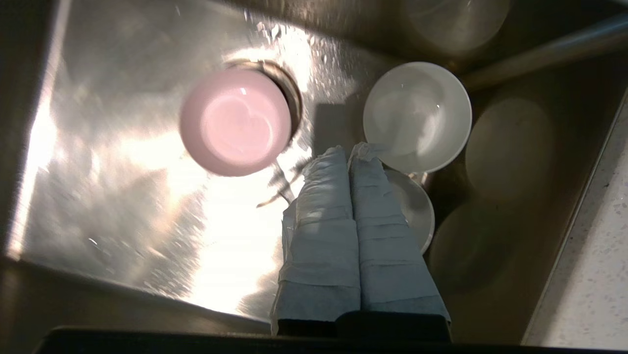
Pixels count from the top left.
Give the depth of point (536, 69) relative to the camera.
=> The distance from the camera to point (536, 69) is 272 mm.
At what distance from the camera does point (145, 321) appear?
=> The depth of point (145, 321) is 385 mm.
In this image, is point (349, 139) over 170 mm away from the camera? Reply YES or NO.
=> YES
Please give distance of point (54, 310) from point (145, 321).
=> The real-world distance between point (54, 310) and point (145, 321) is approximately 98 mm.
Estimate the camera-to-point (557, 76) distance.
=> From the viewpoint of this photo, point (557, 76) is 249 mm away.
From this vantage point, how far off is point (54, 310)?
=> In this image, the depth of point (54, 310) is roughly 360 mm.
